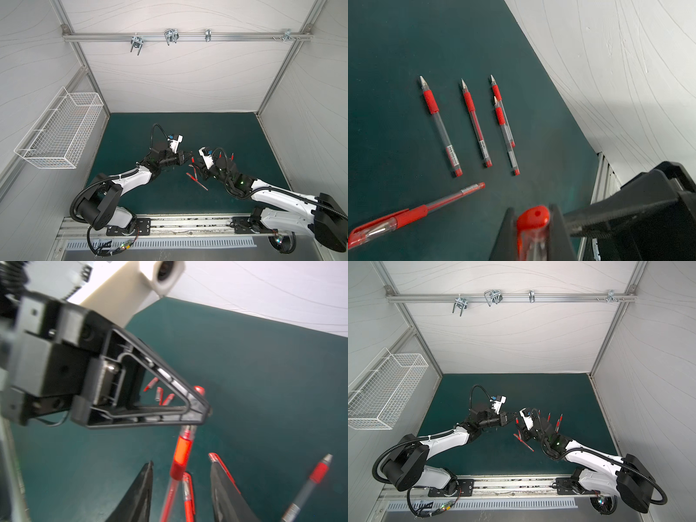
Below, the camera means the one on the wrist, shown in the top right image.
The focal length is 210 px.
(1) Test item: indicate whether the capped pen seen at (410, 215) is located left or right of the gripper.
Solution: Left.
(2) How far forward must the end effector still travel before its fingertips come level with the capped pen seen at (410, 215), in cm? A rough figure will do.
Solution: 8 cm.
